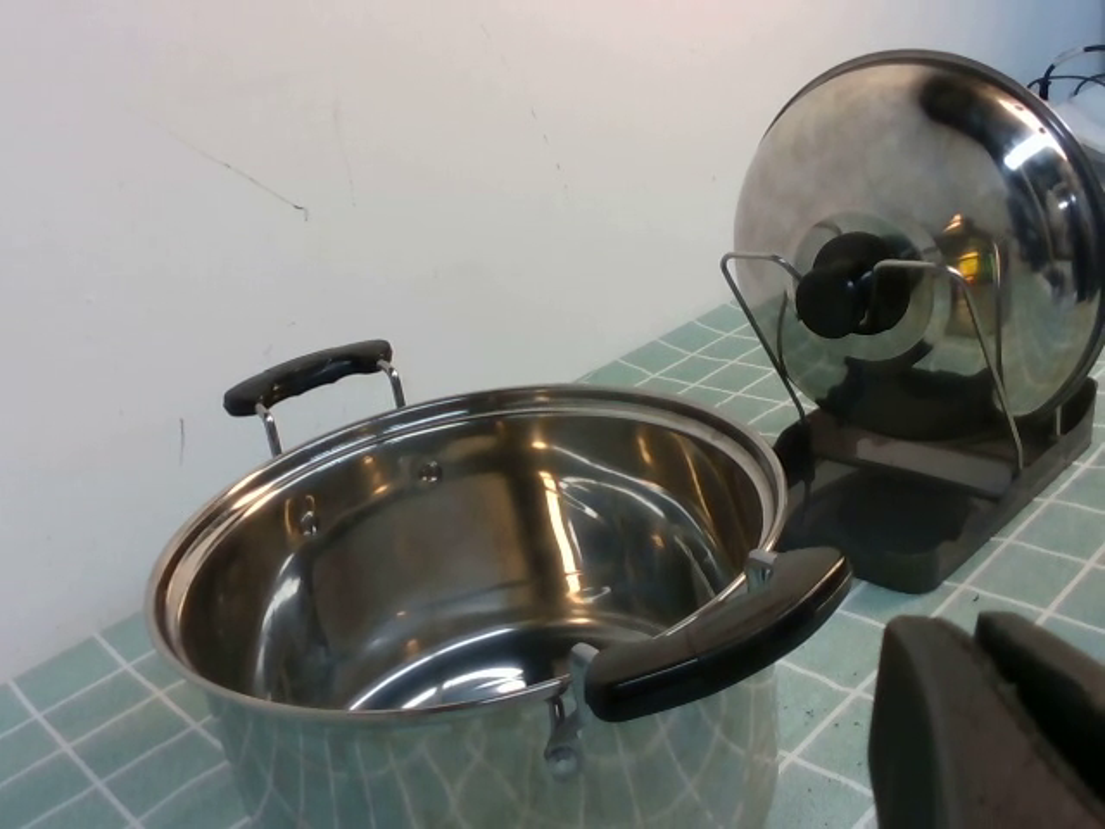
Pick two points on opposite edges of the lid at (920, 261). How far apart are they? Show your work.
Real size: about 21.2 cm
Opposite edges: (920, 52), (920, 437)
Apparent size = 437 - 52 = 385 px
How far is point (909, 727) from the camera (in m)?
0.100
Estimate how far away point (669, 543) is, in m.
0.469
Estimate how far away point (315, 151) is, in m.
0.633
